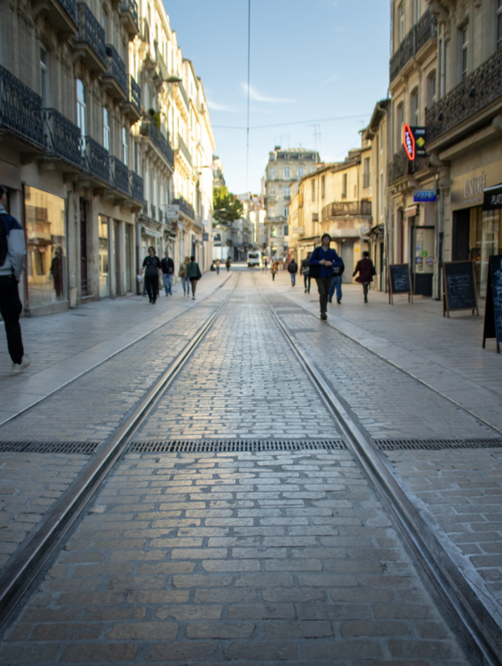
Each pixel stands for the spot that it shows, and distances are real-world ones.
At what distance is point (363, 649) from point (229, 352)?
23.9 feet

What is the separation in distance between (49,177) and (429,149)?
11252mm

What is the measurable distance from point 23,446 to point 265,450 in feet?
5.91

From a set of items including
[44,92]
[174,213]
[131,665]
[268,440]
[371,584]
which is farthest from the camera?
[174,213]

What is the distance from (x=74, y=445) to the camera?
4520 millimetres

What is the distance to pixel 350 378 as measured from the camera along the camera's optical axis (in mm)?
7142

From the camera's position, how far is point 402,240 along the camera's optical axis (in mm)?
25472

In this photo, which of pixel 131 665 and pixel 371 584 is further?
pixel 371 584

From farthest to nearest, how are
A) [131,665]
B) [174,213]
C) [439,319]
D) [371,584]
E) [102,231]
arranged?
1. [174,213]
2. [102,231]
3. [439,319]
4. [371,584]
5. [131,665]

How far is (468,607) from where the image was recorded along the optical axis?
7.81 feet

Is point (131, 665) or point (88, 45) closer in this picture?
point (131, 665)

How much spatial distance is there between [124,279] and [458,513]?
23.4 meters

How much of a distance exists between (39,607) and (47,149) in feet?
46.9

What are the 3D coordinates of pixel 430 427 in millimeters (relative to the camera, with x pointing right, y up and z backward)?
(1487, -783, -4970)

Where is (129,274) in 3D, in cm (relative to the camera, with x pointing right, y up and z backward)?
(-544, 262, -2698)

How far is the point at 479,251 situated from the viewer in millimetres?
17139

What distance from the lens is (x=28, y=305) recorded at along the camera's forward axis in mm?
14790

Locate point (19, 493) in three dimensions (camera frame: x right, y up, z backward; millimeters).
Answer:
(-1366, -949, -3555)

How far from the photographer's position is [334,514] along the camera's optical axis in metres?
3.30

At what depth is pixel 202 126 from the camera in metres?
63.4

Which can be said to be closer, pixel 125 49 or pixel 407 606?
pixel 407 606

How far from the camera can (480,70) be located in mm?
14491

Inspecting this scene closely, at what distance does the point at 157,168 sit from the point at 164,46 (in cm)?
876
